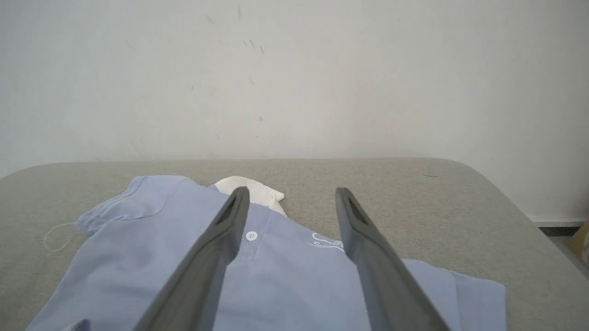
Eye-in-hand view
Please estimate how far pixel (237, 143) lies from pixel (352, 150). Give it in cm. A rough figure will do. Return JSON. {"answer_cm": 30}
Could you estimate how far pixel (352, 150) is from the camera? Give it in cm. A rough figure will do. Return JSON. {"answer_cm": 57}
How far off is pixel (251, 69) from whoever took this picture? Give it in cm. A rough figure will do. Return JSON. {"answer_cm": 49}
So which is further, pixel (139, 82) or pixel (172, 296)? Return JSON. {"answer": "pixel (139, 82)"}
Estimate the camera's range to pixel (237, 143). Give it in cm. A rough figure will do. Return JSON. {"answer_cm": 60}
what depth is pixel (260, 242) at
Give it in cm. A rough figure will do. Return JSON. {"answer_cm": 25}
How far is pixel (139, 82) away from pixel (45, 193)? Give it in cm. A rough figure will do. Return JSON. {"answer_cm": 30}
